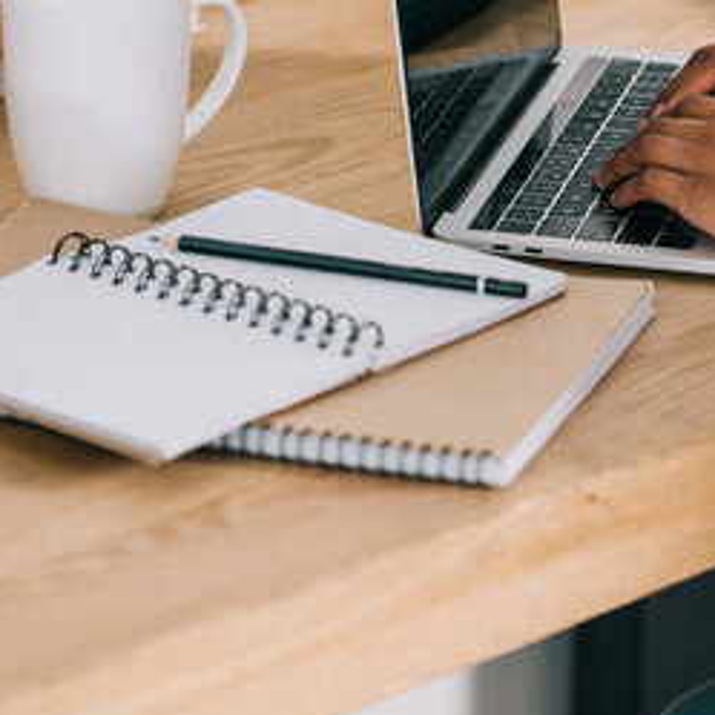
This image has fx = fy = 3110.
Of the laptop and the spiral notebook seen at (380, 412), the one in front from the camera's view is the spiral notebook.
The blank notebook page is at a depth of one thousand one hundred twenty-four millimetres.
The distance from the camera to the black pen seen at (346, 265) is one thousand one hundred seventy-nine millimetres.
